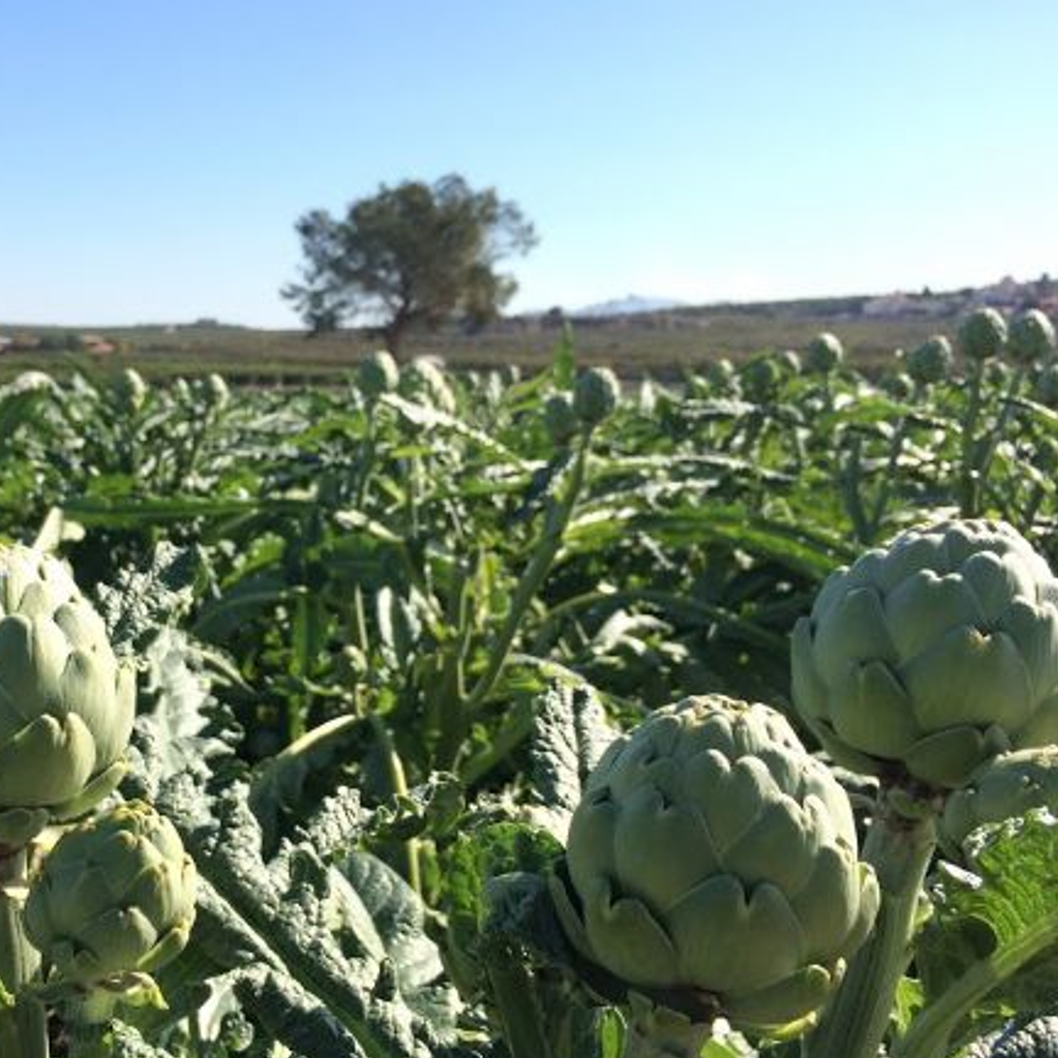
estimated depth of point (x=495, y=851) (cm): 70.5
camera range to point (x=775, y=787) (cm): 62.0
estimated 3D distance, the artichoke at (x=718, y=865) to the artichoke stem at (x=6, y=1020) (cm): 24.2
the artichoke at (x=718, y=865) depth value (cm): 61.7
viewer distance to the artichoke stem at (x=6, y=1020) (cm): 69.7
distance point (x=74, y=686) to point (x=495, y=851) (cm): 15.1
